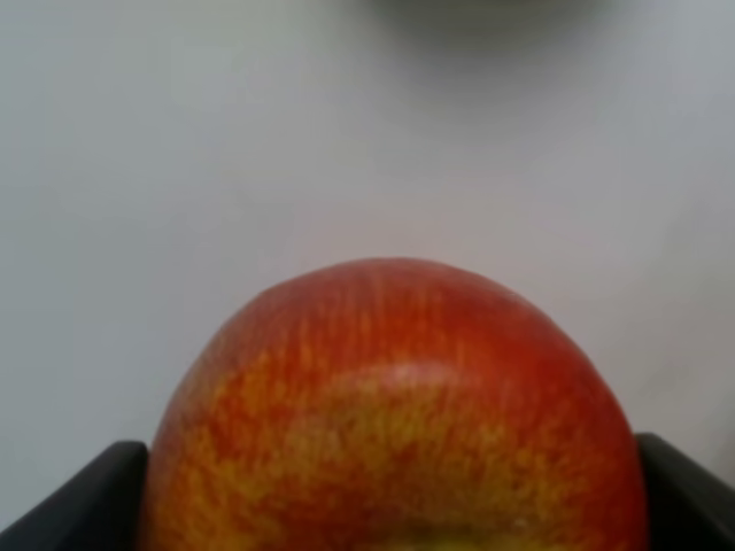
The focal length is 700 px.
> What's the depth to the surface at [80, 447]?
Roughly 15.6 centimeters.
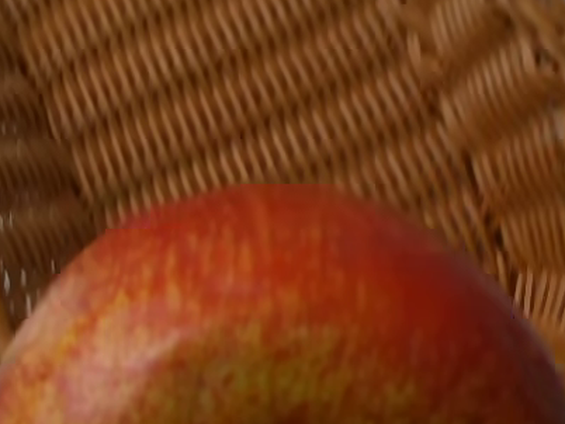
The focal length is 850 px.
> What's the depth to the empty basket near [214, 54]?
Roughly 30.9 centimeters.
